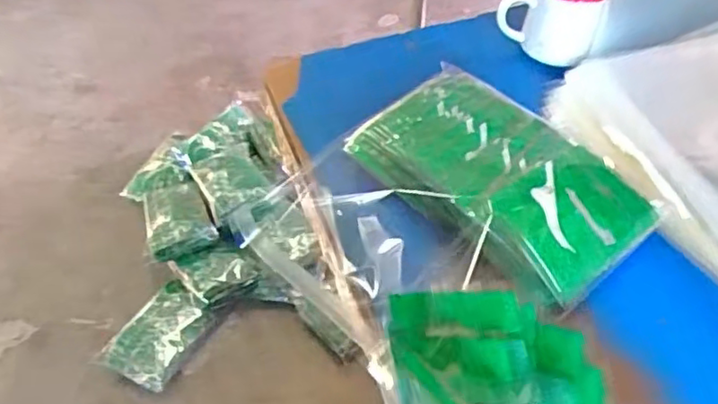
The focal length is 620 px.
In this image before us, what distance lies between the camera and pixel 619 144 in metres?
0.648

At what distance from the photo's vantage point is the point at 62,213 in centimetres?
164.1

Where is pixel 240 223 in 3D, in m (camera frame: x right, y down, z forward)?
(-0.272, 0.048, 1.415)

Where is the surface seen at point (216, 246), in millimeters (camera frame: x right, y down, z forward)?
(-324, 101, 1406)

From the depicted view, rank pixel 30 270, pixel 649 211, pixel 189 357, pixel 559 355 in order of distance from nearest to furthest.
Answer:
pixel 559 355
pixel 649 211
pixel 189 357
pixel 30 270

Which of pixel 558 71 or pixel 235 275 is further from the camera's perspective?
pixel 235 275

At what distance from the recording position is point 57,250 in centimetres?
155.5

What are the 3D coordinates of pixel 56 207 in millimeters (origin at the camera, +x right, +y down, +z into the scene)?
(-810, 16, 1653)

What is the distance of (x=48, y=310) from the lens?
1426 millimetres

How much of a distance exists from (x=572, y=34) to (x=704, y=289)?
320 mm

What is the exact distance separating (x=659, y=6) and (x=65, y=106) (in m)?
1.731

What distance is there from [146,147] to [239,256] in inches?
23.70

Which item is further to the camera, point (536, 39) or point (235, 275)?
point (235, 275)

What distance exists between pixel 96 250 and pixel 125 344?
0.344m

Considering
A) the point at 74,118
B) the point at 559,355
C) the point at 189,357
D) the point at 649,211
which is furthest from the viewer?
the point at 74,118

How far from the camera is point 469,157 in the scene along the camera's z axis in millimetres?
578

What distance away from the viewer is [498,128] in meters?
0.600

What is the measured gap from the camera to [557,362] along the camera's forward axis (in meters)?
0.320

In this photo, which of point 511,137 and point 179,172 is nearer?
point 511,137

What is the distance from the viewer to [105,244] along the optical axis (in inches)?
60.62

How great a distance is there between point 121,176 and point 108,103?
376mm

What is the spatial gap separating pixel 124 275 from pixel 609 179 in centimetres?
117.5

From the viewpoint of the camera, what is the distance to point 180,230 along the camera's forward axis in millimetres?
1429
